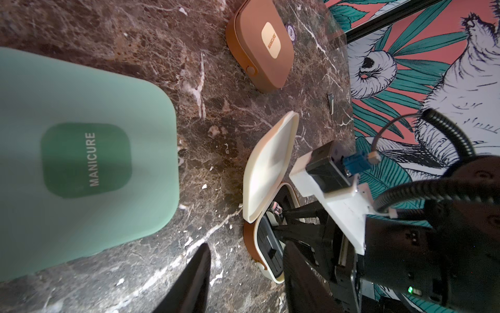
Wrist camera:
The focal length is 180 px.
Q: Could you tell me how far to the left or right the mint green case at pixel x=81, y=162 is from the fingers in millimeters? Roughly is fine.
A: left 96
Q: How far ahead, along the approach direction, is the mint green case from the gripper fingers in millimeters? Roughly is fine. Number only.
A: 26
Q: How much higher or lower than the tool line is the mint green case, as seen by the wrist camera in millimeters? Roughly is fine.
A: up 36
